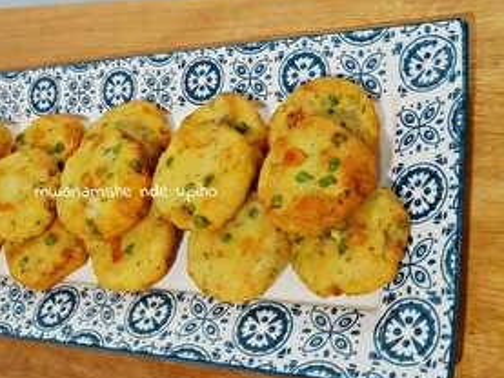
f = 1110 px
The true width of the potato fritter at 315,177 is 7.2 centimeters.
